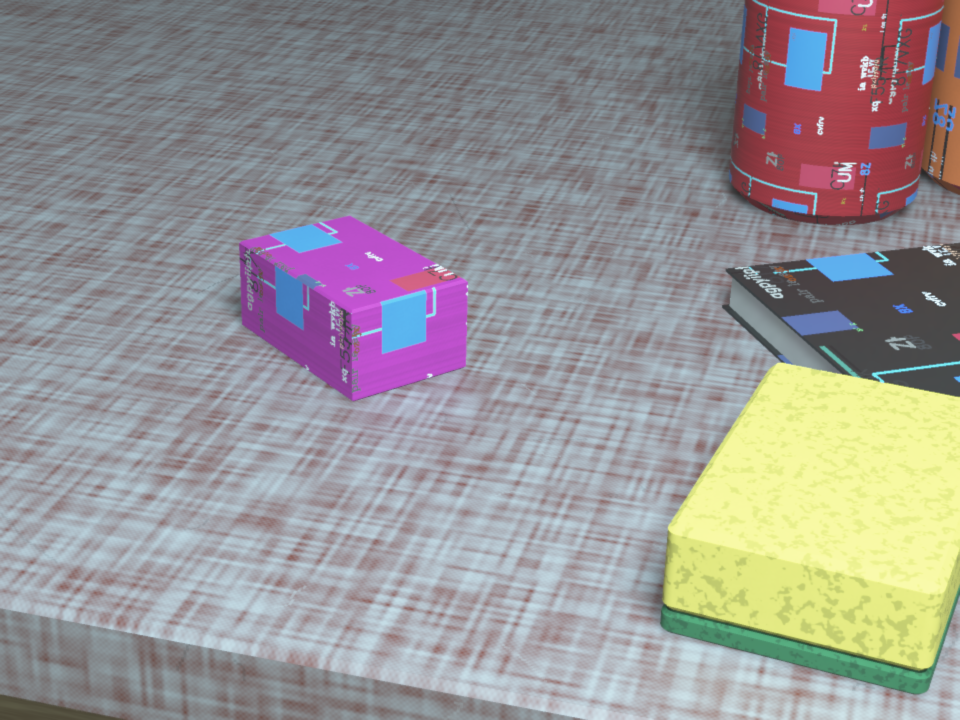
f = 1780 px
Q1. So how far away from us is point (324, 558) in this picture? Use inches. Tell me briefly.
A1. 17.7 inches from the camera.

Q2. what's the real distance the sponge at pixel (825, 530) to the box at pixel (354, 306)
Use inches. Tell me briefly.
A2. About 6.6 inches, straight-line.

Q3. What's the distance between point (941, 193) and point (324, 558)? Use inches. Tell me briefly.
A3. Best guess: 14.0 inches.

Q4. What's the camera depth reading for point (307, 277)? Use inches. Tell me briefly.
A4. Roughly 21.1 inches.

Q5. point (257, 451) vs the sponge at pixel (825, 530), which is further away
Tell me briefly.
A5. My answer is point (257, 451).

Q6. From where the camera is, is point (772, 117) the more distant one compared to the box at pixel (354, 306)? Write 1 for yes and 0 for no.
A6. 1

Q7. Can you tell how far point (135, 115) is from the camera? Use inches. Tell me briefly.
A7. It's about 30.1 inches away.

